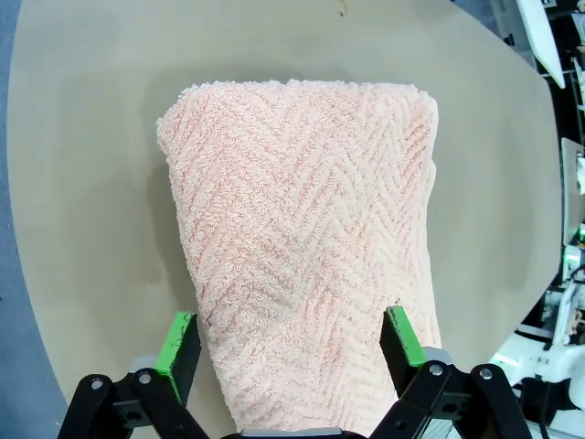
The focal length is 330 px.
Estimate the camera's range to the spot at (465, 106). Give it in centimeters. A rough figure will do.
roughly 38 centimeters
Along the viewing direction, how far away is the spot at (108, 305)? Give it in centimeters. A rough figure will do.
roughly 17 centimeters
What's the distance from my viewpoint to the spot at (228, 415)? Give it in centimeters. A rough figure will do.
roughly 21 centimeters
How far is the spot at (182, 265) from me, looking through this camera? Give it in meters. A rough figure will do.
roughly 0.19 meters
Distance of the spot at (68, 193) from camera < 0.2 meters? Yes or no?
yes
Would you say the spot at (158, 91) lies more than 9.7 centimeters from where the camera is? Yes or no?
yes
